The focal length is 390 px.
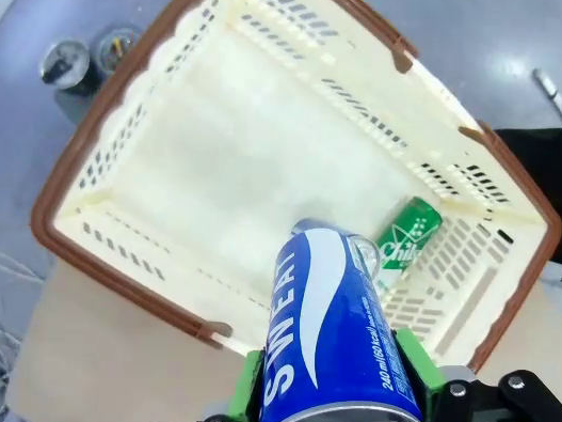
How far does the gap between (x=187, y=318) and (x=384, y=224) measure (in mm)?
321

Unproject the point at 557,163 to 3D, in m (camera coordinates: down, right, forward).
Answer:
(-0.089, 0.479, 0.550)

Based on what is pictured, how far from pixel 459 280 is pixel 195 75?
1.235ft

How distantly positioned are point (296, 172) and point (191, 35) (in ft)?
0.70

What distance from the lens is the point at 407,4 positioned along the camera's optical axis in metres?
1.32

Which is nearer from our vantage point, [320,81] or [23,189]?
[320,81]

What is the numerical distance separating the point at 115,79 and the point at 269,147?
249 mm

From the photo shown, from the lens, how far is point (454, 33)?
1378mm

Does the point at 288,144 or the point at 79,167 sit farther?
the point at 288,144

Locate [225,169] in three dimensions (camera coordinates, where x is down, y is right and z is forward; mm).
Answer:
(-48, -64, 437)

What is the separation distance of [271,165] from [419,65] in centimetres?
22.5

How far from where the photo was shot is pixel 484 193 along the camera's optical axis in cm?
37.8

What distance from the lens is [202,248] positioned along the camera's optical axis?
442mm

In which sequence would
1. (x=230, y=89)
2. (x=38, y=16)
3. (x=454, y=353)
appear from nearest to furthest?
(x=454, y=353) → (x=230, y=89) → (x=38, y=16)

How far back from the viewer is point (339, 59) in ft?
1.07

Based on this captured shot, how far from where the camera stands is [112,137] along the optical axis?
10.83 inches

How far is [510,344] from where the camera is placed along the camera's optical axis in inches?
23.22

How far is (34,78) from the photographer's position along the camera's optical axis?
1121mm

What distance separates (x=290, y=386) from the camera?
10.8 centimetres

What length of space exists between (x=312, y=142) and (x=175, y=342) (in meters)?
0.30

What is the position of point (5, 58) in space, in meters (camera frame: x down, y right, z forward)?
(-0.566, -1.011, 1.077)

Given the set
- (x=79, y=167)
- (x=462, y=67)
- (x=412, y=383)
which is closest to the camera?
(x=412, y=383)

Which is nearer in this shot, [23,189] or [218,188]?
[218,188]
